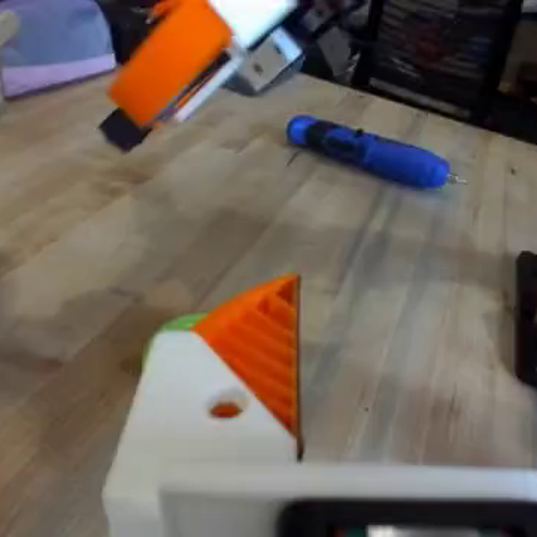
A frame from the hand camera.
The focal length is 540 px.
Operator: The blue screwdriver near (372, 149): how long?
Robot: 23.8 cm
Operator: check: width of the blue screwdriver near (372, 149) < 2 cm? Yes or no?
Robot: no
